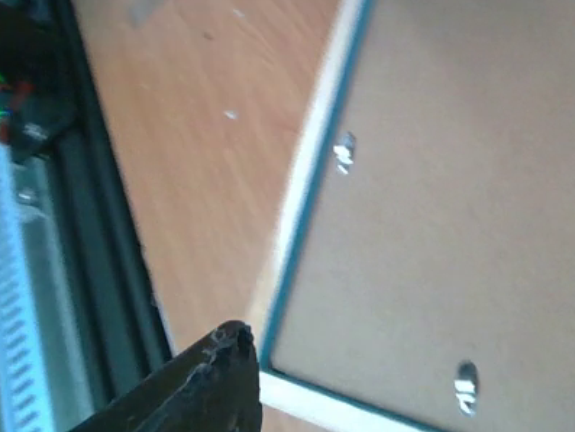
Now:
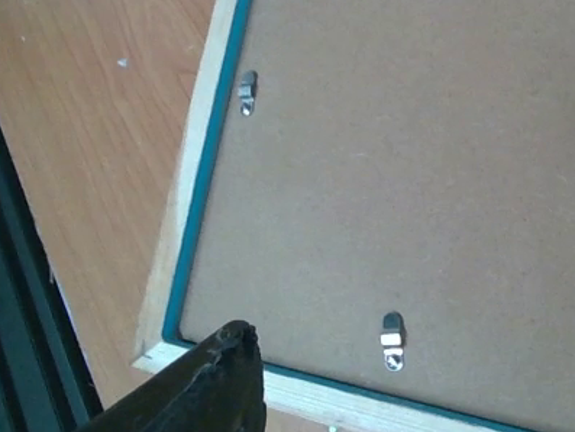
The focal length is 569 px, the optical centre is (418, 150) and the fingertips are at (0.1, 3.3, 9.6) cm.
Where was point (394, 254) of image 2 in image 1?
[473, 309]
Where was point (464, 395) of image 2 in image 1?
out of view
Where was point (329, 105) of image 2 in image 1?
[418, 170]
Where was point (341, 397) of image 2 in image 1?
out of view
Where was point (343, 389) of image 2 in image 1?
[418, 428]
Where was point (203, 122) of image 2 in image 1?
[303, 175]
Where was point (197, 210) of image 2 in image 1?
[293, 255]
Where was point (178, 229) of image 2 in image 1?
[276, 270]
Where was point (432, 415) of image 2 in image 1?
out of view
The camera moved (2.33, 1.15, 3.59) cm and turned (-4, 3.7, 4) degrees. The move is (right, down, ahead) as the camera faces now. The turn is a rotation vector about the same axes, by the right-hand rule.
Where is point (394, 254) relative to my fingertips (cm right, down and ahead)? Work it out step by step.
Same point in image 1: (473, 309)
Lens distortion: small
With the camera's turn undone = (473, 309) rotated by (4, -3.7, -4) degrees = (445, 263)
Parallax in x = 445 − 394 = 51 px
Pixels from centre = 445 − 418 = 27 px
Depth = (focal length × move right − pixels from centre × move ahead) ÷ parallax = (569 × 2.33 − 27 × 3.59) ÷ 51 = (1325.77 − 96.93) ÷ 51 = 1228.84 ÷ 51 = 24.1 cm
Right of the camera = (x − centre x) × depth ÷ focal length = (394 − 418) × 24.1 ÷ 569 = -1.0 cm
Down from the camera = (y − centre y) × depth ÷ focal length = (254 − 150) × 24.1 ÷ 569 = 4.4 cm
Offset = (right, down, depth) − fingertips = (-1.0, 4.4, 24.1) − (0.1, 3.3, 9.6) = (-1.1, 1.1, 14.5) cm
Would closing now pinch that exact spot? no
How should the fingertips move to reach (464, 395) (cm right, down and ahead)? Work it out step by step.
Same point in image 1: out of view, so can't triangulate
Depth by eye ≈ 22.7 cm
Right of the camera = (x − centre x) × depth ÷ focal length = (464 − 418) × 22.7 ÷ 569 = 1.8 cm
Down from the camera = (y − centre y) × depth ÷ focal length = (395 − 150) × 22.7 ÷ 569 = 9.8 cm
Offset = (right, down, depth) − fingertips = (1.8, 9.8, 22.7) − (0.1, 3.3, 9.6) = (1.7, 6.5, 13.1) cm
Would closing now pinch that exact spot? no
